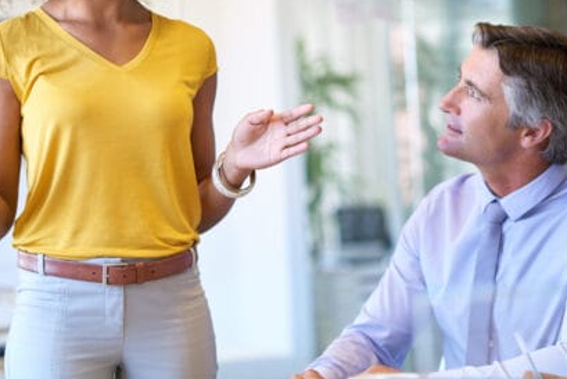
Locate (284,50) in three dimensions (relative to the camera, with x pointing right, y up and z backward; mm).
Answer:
(6, 650, -6488)

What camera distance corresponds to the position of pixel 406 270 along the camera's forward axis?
94.4 inches

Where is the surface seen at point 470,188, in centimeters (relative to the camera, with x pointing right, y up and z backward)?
(33, 0, -250)

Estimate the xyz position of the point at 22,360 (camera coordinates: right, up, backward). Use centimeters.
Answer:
(-42, -28, -225)

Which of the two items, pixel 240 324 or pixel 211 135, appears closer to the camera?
pixel 211 135

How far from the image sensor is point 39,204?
233 centimetres

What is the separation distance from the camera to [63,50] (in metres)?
2.39

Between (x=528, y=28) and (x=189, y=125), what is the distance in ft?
2.14

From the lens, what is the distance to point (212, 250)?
20.2ft

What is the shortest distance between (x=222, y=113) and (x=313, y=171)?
93 cm

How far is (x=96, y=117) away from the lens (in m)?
2.34

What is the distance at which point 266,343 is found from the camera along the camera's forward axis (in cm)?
646

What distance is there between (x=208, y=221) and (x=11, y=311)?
3.01m

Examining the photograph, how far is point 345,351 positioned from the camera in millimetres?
2237

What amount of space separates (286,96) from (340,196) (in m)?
0.76

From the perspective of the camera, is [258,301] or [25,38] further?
[258,301]

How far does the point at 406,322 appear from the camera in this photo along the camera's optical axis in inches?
90.4

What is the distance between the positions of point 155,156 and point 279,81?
13.5 feet

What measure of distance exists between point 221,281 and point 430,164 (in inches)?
42.6

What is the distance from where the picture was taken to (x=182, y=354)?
7.50ft

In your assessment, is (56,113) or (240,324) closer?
(56,113)
